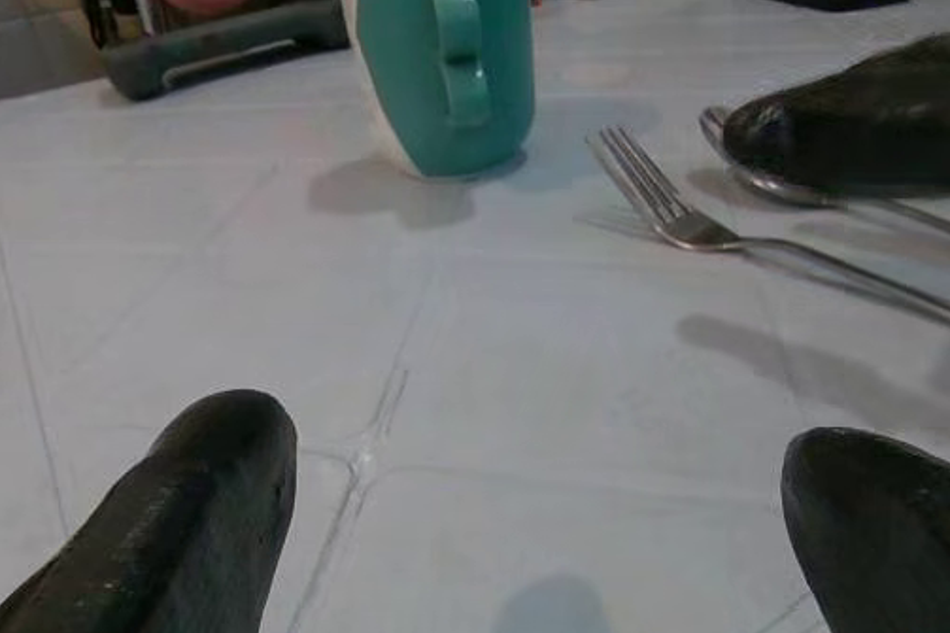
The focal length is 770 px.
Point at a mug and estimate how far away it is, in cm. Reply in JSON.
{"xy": [437, 50], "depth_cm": 28.2}
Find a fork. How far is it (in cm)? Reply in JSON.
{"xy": [784, 244], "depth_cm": 25.5}
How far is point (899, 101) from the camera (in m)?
0.16
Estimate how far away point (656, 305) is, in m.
0.23
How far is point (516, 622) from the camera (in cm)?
14.7
